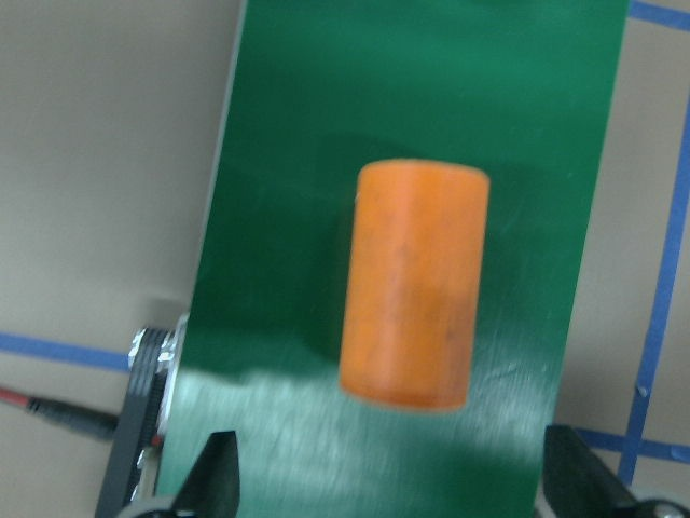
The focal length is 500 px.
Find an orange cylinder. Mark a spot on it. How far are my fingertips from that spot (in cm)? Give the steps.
Where the fingertips would meet: at (386, 440), depth ≈ 16.0 cm
Orange cylinder: at (421, 215), depth ≈ 16.6 cm
Ahead = object depth − fingertip depth = 16.6 − 16.0 = 0.6 cm
Right of the fingertips ≈ 1.2 cm
Down from the fingertips ≈ -7.3 cm
Distance = √(ahead² + right² + down²) = √(0.6² + 1.2² + (-7.3)²) = 7.4 cm
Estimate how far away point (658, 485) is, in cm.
28.5
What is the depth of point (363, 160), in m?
0.194
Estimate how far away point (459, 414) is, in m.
0.199
